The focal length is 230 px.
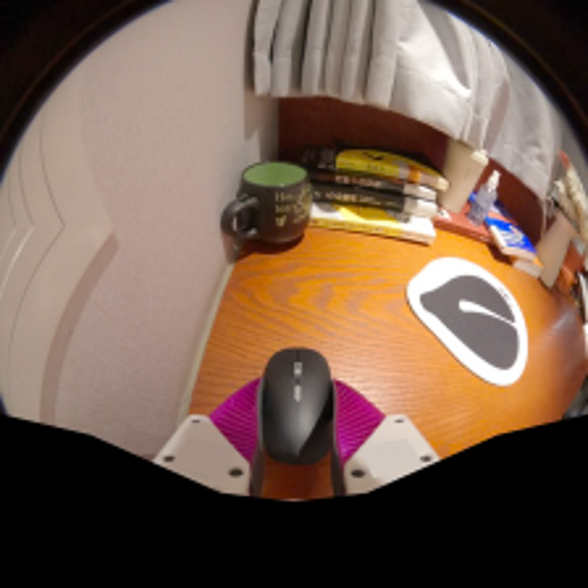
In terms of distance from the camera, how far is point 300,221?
0.273 metres

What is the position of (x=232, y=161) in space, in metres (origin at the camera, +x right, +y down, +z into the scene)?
(-0.073, -0.155, 0.231)

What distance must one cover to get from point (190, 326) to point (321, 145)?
17.16 inches

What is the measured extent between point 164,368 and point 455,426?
11.44 inches

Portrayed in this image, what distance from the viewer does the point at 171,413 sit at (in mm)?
160

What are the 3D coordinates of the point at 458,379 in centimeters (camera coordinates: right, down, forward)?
(18.9, 10.0, 20.0)

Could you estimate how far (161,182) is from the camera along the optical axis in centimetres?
12.1

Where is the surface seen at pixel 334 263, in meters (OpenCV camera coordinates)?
(0.053, -0.039, 0.297)

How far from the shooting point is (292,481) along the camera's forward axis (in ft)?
0.484

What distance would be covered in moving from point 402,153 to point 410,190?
0.453ft

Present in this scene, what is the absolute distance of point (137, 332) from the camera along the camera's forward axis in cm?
12.1

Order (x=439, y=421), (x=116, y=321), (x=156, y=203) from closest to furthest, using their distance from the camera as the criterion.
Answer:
1. (x=116, y=321)
2. (x=156, y=203)
3. (x=439, y=421)

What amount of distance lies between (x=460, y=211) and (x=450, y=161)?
118 mm

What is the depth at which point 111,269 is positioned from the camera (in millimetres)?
92

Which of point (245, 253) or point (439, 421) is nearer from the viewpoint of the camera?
point (439, 421)

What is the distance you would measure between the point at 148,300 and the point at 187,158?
0.112 m

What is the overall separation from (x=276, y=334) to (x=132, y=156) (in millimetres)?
206

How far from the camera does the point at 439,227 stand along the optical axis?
0.360m

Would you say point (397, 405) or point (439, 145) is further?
point (439, 145)

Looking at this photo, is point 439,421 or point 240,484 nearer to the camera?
point 240,484

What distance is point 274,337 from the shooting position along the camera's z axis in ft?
0.766

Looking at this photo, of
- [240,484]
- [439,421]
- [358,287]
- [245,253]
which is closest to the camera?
[240,484]

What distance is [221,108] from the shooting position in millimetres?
164
